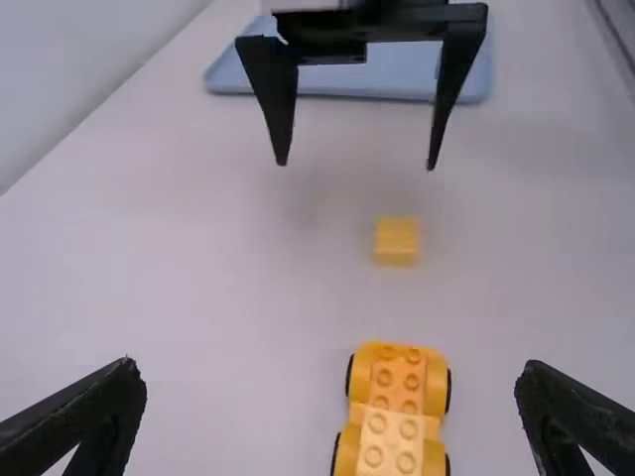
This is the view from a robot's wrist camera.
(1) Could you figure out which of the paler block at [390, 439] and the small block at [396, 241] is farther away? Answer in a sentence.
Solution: Between the paler block at [390, 439] and the small block at [396, 241], the more distant from the lens is the small block.
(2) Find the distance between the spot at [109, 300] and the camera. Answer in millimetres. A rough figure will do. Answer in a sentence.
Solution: In this image, the depth of the spot at [109, 300] is roughly 317 mm.
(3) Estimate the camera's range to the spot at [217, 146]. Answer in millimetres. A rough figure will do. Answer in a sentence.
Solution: The spot at [217, 146] sits 443 mm from the camera.
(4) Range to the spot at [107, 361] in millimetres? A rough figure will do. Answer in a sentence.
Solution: The spot at [107, 361] sits 282 mm from the camera.
